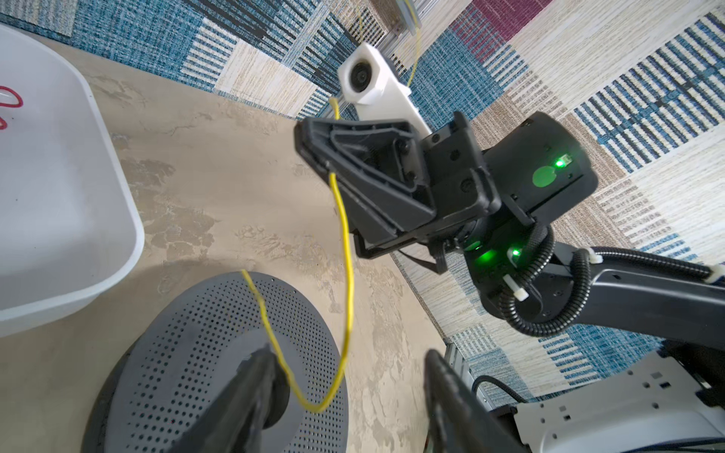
Operator: Hey, is the dark grey perforated spool at 190,351 within 68 millimeters of your fingertips right now? Return a boolean.
Robot: False
Operator: Test item: indicate whether the white tub at 71,228 is located left or right of the gripper. Tell me briefly.
Robot: The white tub at 71,228? left.
